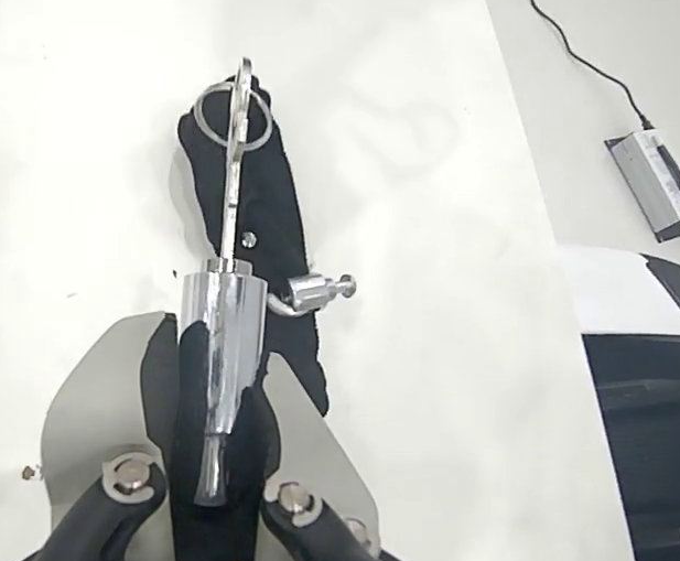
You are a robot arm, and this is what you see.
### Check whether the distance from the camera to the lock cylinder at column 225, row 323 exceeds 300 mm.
no

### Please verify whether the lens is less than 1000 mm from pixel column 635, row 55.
no

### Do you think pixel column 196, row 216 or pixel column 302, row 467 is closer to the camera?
pixel column 302, row 467

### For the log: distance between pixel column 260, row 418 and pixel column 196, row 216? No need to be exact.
169 mm

